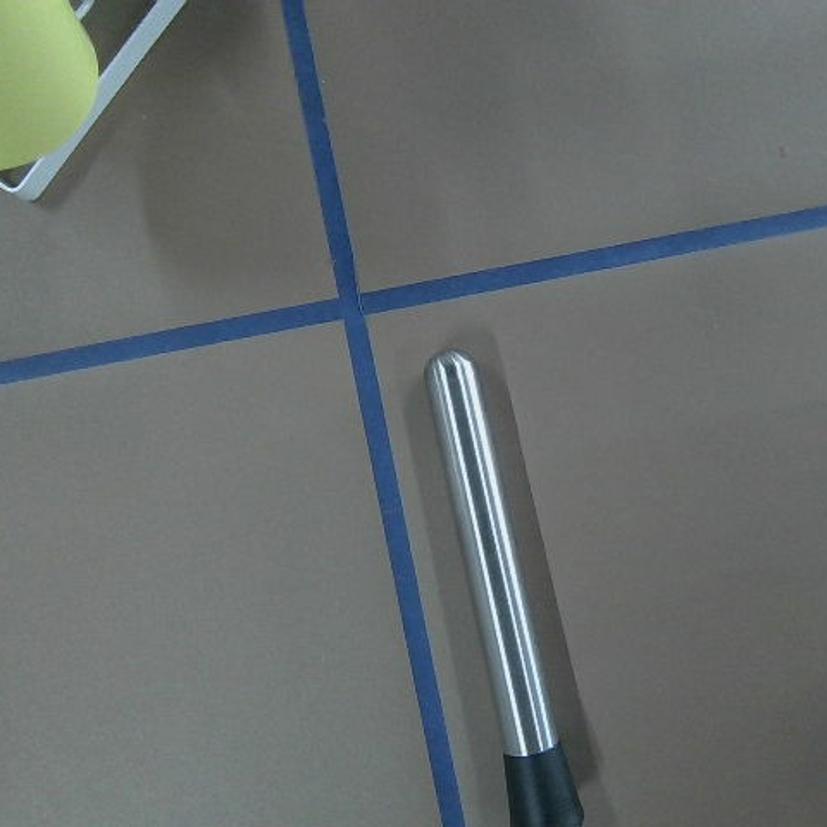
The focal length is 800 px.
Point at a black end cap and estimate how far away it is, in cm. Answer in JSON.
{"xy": [538, 779], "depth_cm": 33.8}
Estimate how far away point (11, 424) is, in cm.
34.8
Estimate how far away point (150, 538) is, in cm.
35.0
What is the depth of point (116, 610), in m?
0.35
